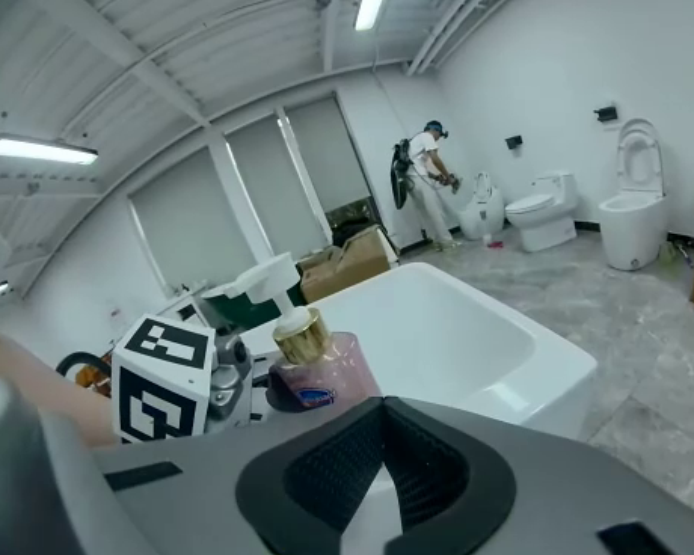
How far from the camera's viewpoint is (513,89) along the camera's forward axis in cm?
158.3

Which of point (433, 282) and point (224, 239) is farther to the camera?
point (224, 239)

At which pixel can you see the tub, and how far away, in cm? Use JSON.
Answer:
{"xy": [492, 334], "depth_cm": 41.3}

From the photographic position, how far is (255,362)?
194 millimetres

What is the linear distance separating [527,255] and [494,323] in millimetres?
1764

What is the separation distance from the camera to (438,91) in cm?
262.7

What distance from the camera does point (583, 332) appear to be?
71.6 centimetres

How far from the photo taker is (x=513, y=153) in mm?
2007

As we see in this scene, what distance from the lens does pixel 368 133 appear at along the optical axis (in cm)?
280.7

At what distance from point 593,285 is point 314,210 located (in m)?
3.075

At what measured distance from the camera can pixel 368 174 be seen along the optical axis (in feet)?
9.669

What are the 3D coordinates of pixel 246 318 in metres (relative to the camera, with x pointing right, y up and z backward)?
(-1.191, -0.478, -2.637)

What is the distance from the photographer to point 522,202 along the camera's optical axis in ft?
5.278

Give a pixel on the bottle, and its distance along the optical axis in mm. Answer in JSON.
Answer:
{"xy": [323, 368], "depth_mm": 154}

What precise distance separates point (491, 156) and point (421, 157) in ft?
3.517

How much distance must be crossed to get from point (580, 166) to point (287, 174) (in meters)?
3.376

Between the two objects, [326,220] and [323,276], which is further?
[326,220]

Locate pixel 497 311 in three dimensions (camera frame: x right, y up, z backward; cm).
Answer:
(30.8, -7.1, -40.2)

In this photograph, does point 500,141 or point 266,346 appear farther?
point 500,141
